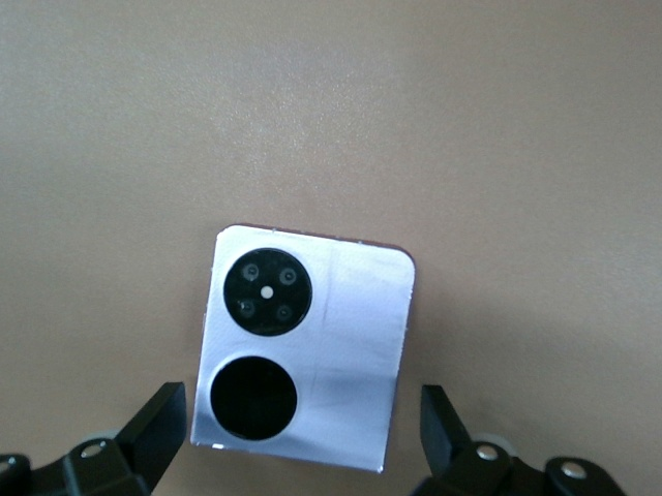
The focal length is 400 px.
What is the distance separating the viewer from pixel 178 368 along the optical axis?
0.543ft

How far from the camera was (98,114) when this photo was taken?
0.536ft

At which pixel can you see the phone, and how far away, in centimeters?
(302, 348), 15.0 centimeters

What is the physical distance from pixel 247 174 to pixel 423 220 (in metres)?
0.07

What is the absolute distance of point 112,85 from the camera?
0.16 m

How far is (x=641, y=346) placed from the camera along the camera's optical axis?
0.16 metres

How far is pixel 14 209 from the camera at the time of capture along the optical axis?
0.17 m

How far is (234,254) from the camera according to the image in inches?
5.82

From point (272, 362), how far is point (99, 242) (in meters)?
0.09

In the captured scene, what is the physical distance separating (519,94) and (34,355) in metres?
0.23

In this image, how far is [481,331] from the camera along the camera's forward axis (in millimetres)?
162

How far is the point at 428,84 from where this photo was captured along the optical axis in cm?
16.0

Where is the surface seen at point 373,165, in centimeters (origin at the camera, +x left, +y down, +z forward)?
(-1.6, -3.4, 16.1)

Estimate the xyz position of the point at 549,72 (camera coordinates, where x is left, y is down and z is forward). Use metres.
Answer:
(-0.086, -0.071, 0.158)

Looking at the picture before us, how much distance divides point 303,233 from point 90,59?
114mm
